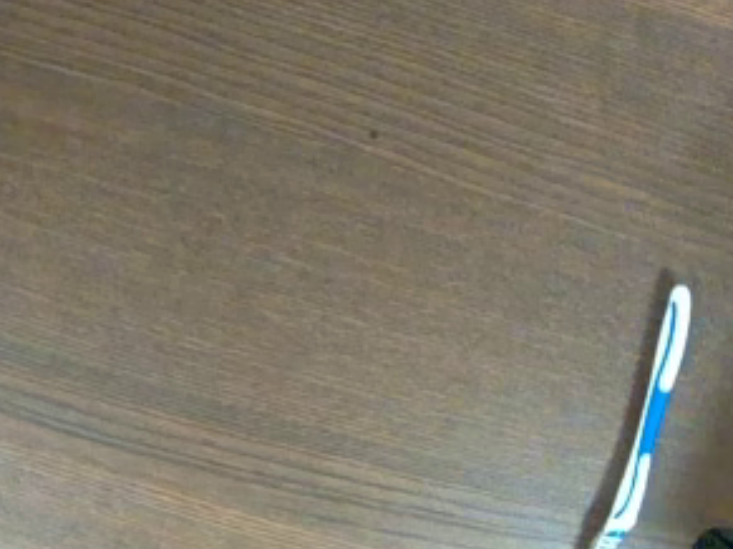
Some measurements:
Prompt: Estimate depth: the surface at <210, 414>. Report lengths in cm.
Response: I'd estimate 38.1 centimetres.

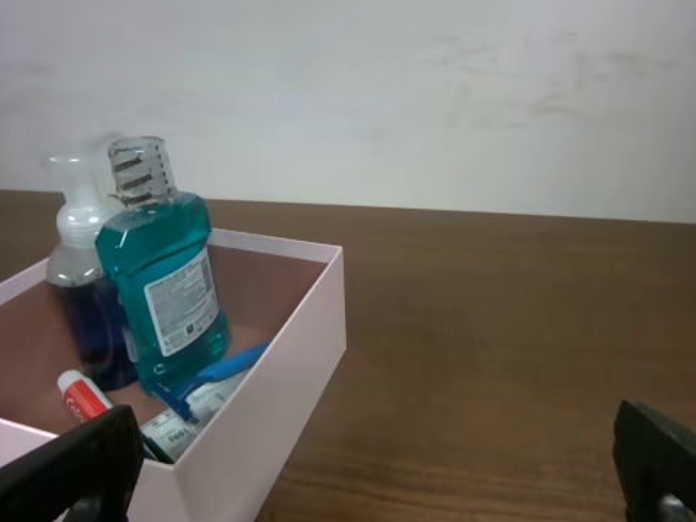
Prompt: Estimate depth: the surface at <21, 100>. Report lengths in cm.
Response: I'd estimate 65.0 centimetres.

